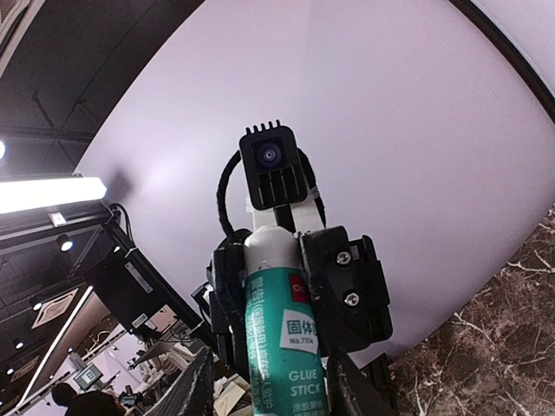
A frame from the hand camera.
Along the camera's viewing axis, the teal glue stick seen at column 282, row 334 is 8 cm out.
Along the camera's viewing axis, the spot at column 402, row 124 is 56 cm out.
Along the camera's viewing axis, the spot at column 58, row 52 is 193 cm out.
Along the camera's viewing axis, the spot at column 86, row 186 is 59 cm out.
